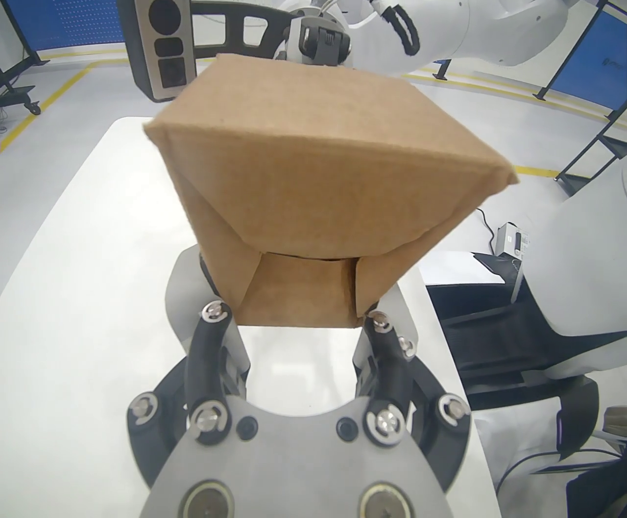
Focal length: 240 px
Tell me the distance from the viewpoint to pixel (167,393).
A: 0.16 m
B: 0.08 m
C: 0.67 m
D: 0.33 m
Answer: B: 0.08 m
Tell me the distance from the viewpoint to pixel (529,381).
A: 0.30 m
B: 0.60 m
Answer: B: 0.60 m
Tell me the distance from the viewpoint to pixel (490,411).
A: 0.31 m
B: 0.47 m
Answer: B: 0.47 m
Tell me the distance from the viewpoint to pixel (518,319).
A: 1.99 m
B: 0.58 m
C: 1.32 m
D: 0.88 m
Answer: B: 0.58 m
